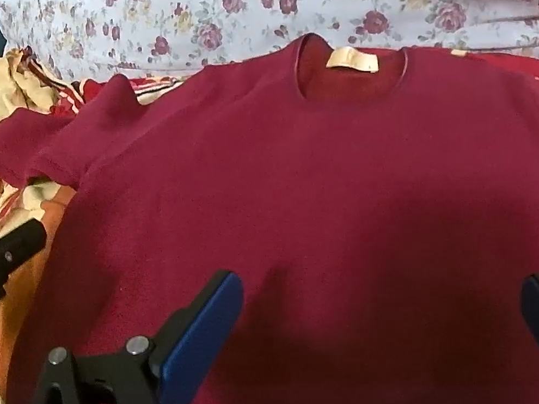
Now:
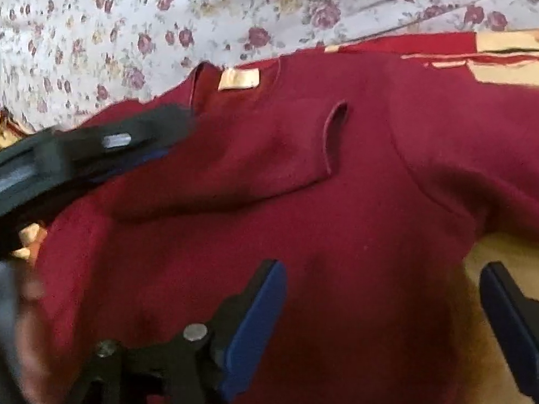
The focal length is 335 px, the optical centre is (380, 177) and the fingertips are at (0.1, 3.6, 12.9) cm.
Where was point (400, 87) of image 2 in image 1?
out of view
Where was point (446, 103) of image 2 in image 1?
out of view
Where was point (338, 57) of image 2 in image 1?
[470, 62]
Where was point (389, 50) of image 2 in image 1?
[512, 68]
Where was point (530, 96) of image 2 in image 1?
out of view
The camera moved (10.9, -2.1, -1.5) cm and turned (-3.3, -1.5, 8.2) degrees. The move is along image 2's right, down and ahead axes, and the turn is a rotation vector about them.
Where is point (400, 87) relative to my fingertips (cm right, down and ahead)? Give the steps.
In image 1: out of view, so can't triangulate
Depth ≈ 23.5 cm
Right of the camera ≈ 1.5 cm
Down from the camera ≈ -6.5 cm
From the fingertips = (right, down, depth) − fingertips = (1.5, -6.5, 23.5) − (0.1, 3.6, 12.9) = (1.4, -10.1, 10.6) cm
Between the fingers? no
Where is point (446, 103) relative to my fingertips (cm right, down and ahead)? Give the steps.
In image 1: out of view, so can't triangulate
Depth ≈ 21.8 cm
Right of the camera ≈ 4.4 cm
Down from the camera ≈ -5.0 cm
From the fingertips = (right, down, depth) − fingertips = (4.4, -5.0, 21.8) − (0.1, 3.6, 12.9) = (4.3, -8.6, 8.9) cm
Between the fingers? no
